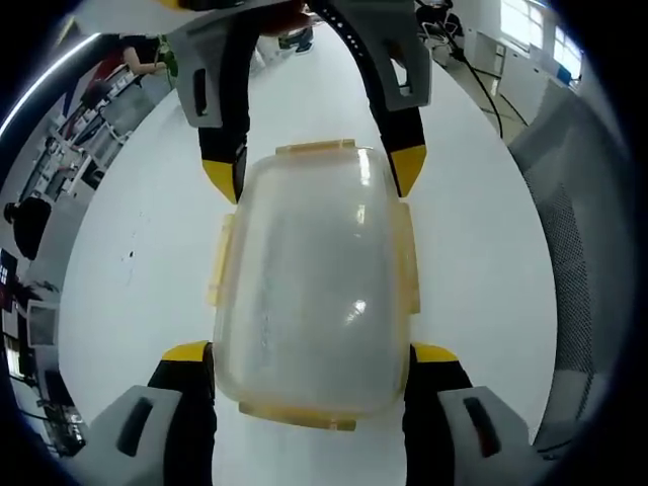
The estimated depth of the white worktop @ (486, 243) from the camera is 15.7 centimetres.
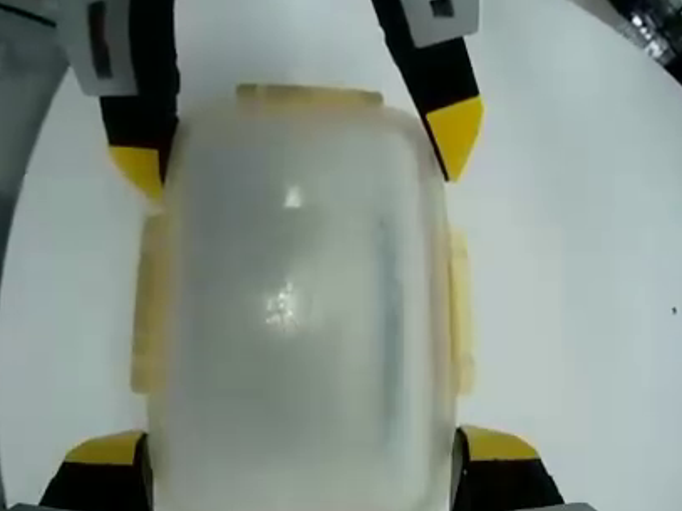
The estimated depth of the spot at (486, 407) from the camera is 18.7 centimetres.
